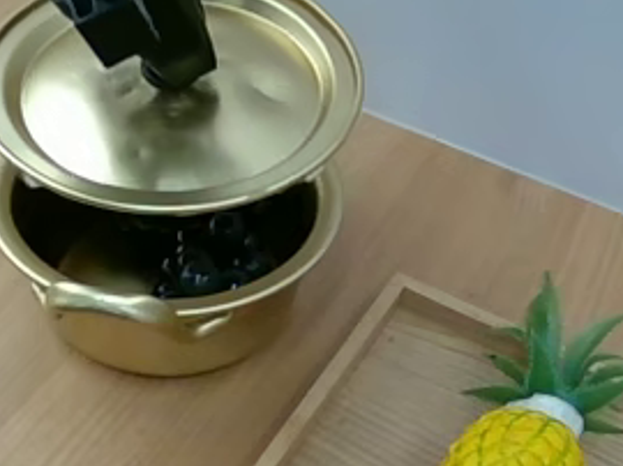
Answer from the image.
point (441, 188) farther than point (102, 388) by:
5.4 inches
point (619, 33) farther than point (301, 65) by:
2.6 inches
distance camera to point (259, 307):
16.0 inches
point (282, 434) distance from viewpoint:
15.0 inches
